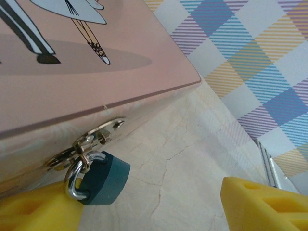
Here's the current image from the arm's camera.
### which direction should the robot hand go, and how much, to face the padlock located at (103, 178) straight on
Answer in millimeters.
The horizontal and vertical correction to target the padlock located at (103, 178) is 21 millimetres left and 12 millimetres up.

